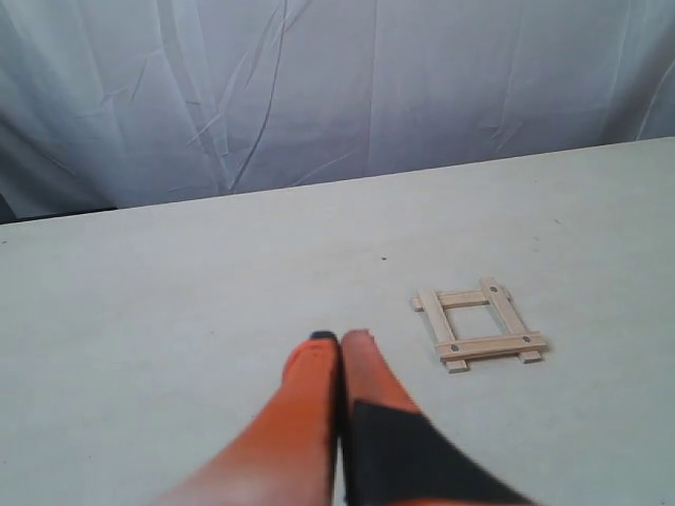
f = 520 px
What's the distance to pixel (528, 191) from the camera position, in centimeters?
78.2 centimeters from the camera.

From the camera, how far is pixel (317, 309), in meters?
Approximately 0.566 meters.

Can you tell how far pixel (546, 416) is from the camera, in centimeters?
46.1 centimeters or so.

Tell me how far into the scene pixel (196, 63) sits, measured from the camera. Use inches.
It's 30.3 inches away.

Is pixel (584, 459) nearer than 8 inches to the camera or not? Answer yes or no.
no

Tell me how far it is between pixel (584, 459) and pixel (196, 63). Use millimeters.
It's about 685 millimeters.

